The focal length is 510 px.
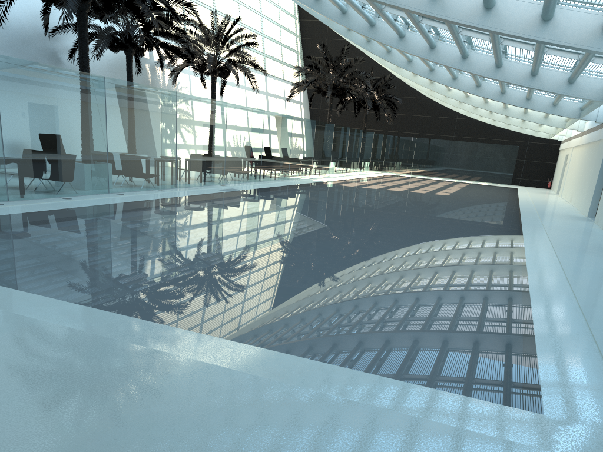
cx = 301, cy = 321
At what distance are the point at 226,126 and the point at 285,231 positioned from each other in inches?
351

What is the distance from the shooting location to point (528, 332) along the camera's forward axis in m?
5.30

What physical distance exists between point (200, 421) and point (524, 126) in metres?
32.6

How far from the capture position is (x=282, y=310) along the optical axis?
5296 millimetres

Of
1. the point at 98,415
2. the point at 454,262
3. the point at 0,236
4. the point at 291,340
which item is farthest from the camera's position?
the point at 454,262

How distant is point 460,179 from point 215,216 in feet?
99.6

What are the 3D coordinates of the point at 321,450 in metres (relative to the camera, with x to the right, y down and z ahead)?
(0.11, 0.72, 2.86)

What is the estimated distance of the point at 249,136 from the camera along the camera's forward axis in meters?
18.7

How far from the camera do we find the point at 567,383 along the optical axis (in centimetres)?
412

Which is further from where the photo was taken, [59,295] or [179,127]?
[179,127]

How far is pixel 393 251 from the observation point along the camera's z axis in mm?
8924

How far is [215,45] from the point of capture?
860 inches

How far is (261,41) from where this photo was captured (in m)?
33.4

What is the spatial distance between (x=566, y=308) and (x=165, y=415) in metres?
5.19

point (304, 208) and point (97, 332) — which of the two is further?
point (304, 208)

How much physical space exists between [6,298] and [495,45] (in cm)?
1133

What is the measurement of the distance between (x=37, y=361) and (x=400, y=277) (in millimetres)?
4871

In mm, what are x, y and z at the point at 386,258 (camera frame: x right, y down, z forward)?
(1364, -1015, 8288)

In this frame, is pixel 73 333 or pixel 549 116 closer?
pixel 73 333

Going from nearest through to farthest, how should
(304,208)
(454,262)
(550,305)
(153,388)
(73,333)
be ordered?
1. (153,388)
2. (73,333)
3. (550,305)
4. (454,262)
5. (304,208)

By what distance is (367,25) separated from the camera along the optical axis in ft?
49.3

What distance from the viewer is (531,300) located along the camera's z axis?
655cm

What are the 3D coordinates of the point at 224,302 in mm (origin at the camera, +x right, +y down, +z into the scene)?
(-813, -202, 5388)
